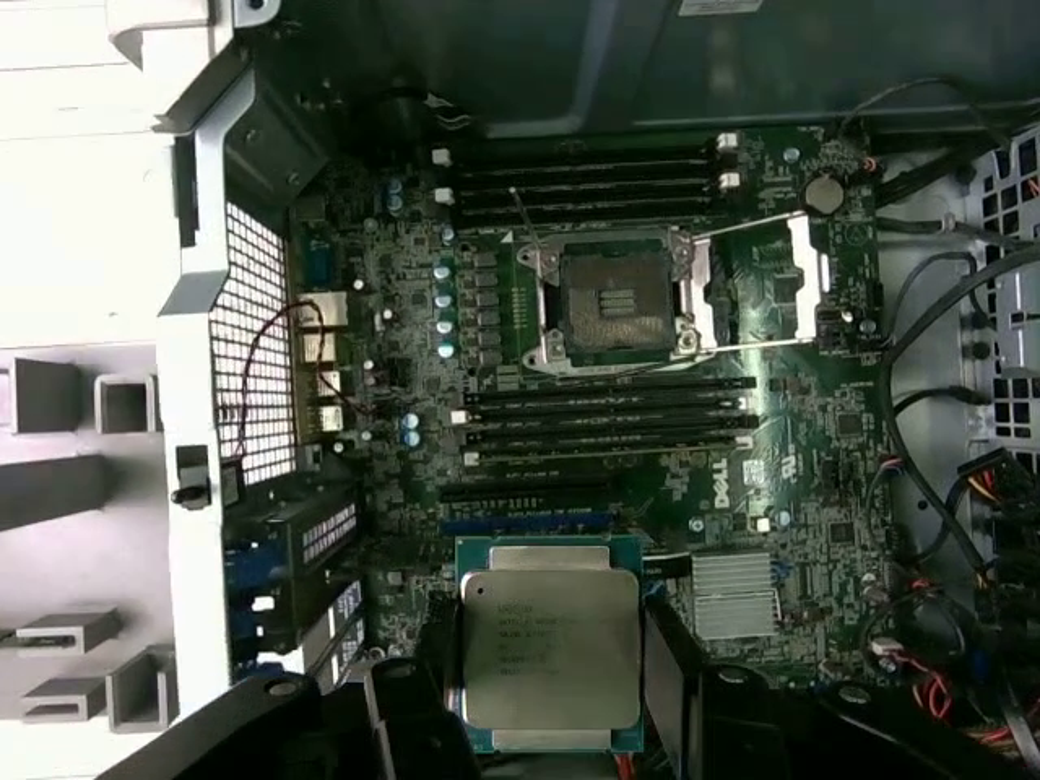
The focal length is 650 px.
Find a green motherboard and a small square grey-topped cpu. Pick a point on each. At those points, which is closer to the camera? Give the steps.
Green motherboard: pixel (540, 381), depth ≈ 34.5 cm
Small square grey-topped cpu: pixel (550, 662), depth ≈ 15.2 cm
Compare the depths: 15.2 < 34.5
Closer: small square grey-topped cpu
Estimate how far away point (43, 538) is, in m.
0.36
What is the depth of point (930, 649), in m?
0.34
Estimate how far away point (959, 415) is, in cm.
35.8
